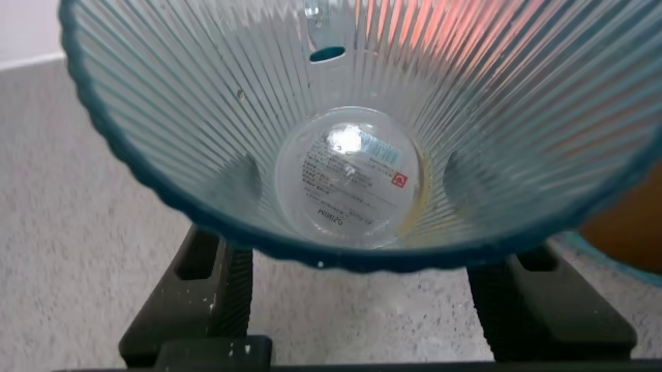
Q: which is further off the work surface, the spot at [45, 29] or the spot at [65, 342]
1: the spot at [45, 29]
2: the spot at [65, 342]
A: 1
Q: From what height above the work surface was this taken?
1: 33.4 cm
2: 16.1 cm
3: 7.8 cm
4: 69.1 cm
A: 1
